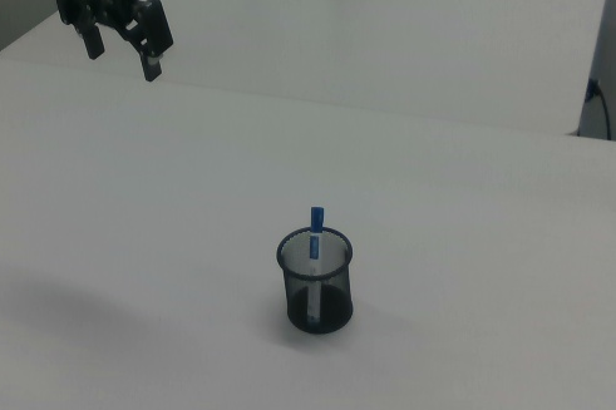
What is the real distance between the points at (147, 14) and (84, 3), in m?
0.094
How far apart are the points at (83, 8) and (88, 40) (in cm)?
6.5
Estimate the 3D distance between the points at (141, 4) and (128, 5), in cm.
1.6
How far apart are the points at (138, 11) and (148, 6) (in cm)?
1.2
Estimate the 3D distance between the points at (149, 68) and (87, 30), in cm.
9.7
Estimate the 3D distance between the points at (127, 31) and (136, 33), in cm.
1.0
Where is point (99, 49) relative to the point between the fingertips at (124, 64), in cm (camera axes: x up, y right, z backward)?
2.0, -3.3, -2.0
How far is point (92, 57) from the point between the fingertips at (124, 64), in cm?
4.4
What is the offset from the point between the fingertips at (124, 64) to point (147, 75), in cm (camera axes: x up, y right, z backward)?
-1.6, 3.0, 3.6
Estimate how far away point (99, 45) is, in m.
0.915
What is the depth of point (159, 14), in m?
0.809
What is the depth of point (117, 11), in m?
0.819
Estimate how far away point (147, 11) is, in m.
0.794
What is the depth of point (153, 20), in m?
0.807
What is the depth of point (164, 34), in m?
0.824
